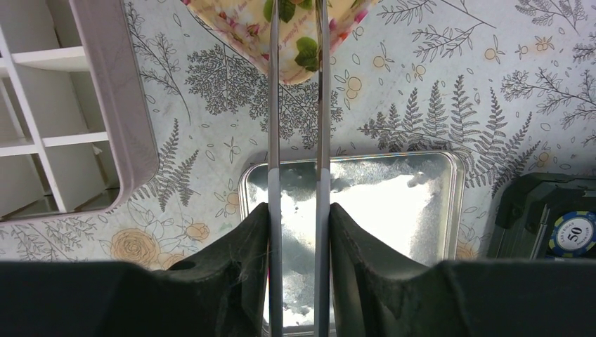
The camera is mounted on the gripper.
How far does the camera sit from the surface at column 169, row 84? Answer in millimeters.
The camera is 222 mm from the surface at column 169, row 84.
Quick check: how far is the surface at column 490, row 258 from the surface at column 175, row 173? Answer in millimeters.
It comes to 286 mm.
From the camera's viewpoint, is the surface at column 514, row 127 closer in than the surface at column 45, row 24? True or false?
false
If you measured straight from the surface at column 45, row 24 to the surface at column 22, row 122 with a ruler, what would you get? Answer in millimeters.
~73 mm
Compare the surface at column 22, row 122 with the surface at column 490, row 258: which one is closer to the camera?
It looks like the surface at column 22, row 122 is nearer.
How far off is the surface at column 169, row 84 from the surface at column 514, row 127? Answer in millimeters.
Close to 279 mm.
